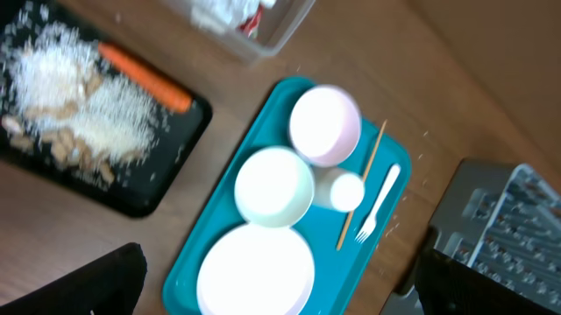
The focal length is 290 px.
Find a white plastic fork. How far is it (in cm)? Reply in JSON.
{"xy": [369, 226], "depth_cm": 51.2}
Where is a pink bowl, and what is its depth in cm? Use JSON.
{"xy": [326, 122], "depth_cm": 47.5}
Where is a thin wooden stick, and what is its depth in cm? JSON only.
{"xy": [380, 134], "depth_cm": 50.4}
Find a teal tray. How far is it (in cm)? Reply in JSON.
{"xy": [339, 265], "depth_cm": 50.9}
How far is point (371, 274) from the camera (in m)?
0.534
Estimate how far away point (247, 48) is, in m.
0.366
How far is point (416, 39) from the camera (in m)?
0.539
